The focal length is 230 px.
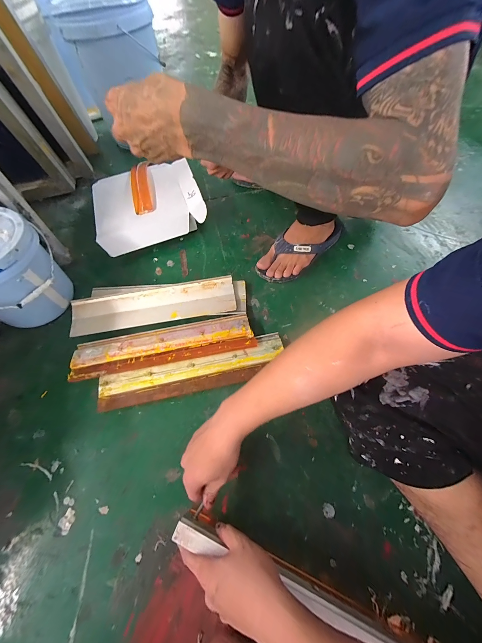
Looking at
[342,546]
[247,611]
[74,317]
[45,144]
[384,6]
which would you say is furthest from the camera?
[45,144]

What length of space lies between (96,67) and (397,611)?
1.515m

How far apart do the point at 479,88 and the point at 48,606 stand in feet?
8.240

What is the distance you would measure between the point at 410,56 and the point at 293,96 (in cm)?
11.9

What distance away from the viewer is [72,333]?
1.844 feet

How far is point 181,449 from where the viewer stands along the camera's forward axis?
44.7cm

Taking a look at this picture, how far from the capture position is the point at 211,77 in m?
1.299

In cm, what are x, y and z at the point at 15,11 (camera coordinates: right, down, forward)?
(-64.2, -88.2, 66.3)

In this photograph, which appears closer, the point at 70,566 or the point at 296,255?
the point at 70,566

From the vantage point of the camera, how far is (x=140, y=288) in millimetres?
599

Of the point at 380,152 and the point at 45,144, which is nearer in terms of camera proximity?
the point at 380,152

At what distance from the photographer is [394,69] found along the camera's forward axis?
212mm

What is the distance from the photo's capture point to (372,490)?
0.403 meters

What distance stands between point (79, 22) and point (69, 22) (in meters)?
0.029

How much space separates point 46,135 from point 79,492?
3.288ft

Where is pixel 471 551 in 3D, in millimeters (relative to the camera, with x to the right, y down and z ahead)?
(303, 302, 306)

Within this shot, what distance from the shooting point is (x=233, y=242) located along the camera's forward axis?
2.266 ft

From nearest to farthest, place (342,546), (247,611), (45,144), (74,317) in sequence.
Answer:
(247,611), (342,546), (74,317), (45,144)

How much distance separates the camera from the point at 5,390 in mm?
528

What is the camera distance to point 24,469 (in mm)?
461

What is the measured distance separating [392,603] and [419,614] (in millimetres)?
37

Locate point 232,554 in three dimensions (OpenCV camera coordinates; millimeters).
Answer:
(-10, 292, 291)

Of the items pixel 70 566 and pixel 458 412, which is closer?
pixel 458 412
